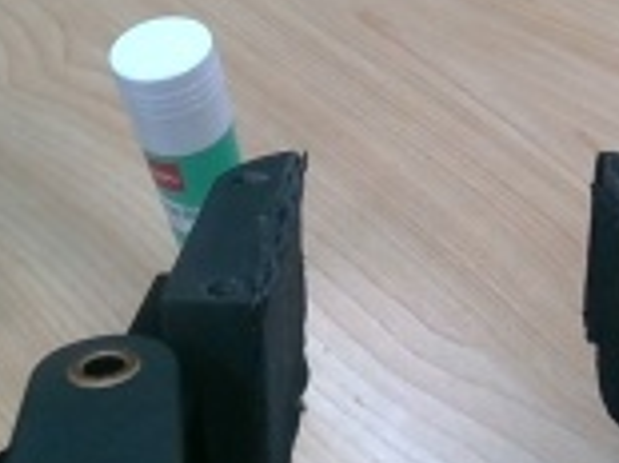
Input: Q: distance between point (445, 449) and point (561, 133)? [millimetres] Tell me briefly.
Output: Point (445, 449) and point (561, 133) sit about 131 mm from each other.
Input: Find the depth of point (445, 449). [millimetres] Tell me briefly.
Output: Point (445, 449) has a depth from the camera of 237 mm.
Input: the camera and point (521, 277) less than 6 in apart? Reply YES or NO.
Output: NO
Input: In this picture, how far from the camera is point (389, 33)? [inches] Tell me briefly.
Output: The range from the camera to point (389, 33) is 14.2 in.
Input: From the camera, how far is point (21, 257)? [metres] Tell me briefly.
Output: From the lens, point (21, 257) is about 0.307 m away.
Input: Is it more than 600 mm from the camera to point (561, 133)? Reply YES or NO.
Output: NO
